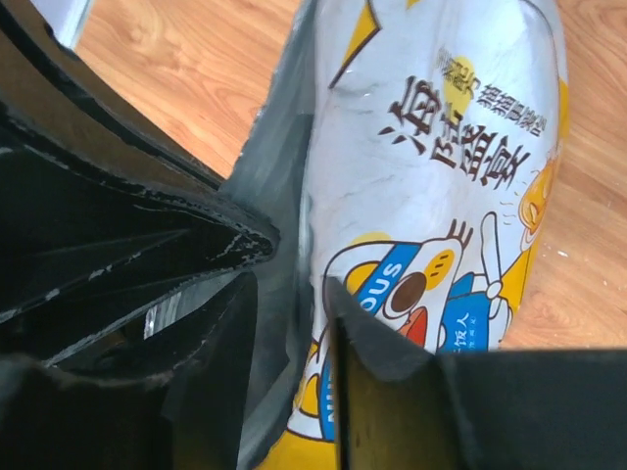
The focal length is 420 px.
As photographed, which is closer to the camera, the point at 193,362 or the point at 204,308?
the point at 193,362

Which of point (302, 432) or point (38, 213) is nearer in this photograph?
point (38, 213)

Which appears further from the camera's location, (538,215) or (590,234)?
(590,234)

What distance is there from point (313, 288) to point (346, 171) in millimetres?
44

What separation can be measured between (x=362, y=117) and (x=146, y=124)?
0.068m

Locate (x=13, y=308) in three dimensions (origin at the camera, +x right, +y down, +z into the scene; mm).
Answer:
(-65, 16, 89)

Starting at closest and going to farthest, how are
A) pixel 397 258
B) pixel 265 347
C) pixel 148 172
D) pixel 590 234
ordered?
pixel 148 172
pixel 265 347
pixel 397 258
pixel 590 234

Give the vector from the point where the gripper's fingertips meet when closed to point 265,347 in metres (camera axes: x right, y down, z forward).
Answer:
(-0.009, 0.023, 0.002)

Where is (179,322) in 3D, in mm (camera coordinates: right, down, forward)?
(-31, 20, 97)

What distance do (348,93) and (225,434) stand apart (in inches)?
4.04

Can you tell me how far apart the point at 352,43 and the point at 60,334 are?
115 millimetres

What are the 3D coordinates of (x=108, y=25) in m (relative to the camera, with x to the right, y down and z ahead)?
(-0.220, -0.225, 0.443)

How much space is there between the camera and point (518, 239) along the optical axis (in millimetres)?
241

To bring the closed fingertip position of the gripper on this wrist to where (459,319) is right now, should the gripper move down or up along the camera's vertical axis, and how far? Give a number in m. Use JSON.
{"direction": "down", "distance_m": 0.031}

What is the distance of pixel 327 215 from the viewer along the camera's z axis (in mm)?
148

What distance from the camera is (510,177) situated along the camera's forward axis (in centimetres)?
21.6

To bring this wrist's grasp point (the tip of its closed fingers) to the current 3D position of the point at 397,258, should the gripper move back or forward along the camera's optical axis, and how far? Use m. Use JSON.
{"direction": "forward", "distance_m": 0.032}

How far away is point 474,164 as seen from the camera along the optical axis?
19.6 centimetres

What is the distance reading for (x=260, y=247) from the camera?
0.413ft

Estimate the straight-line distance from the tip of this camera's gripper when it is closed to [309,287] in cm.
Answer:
0.8

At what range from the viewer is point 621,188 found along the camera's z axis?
0.324 metres

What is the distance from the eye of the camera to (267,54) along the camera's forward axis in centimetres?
39.4

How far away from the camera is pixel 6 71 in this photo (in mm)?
66

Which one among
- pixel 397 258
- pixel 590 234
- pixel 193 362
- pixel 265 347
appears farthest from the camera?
pixel 590 234

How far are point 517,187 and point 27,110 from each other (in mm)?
218

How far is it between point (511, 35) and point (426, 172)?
0.069 m

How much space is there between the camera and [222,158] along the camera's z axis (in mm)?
421
